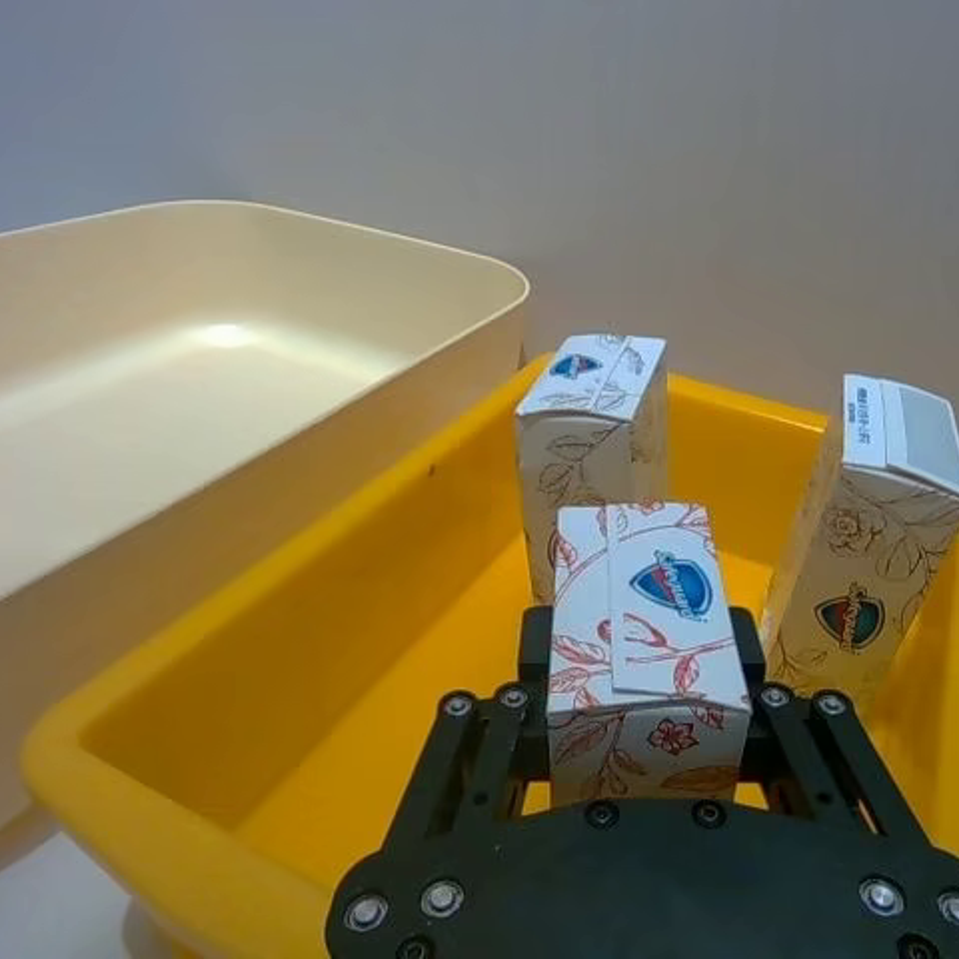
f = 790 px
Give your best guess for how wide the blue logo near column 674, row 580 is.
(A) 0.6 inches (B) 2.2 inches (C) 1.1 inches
A
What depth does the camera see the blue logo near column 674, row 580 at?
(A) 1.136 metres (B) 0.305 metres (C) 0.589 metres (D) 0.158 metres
D
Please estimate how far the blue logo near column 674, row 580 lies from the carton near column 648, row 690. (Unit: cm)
2.6 centimetres
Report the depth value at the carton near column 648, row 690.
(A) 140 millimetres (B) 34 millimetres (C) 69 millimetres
A
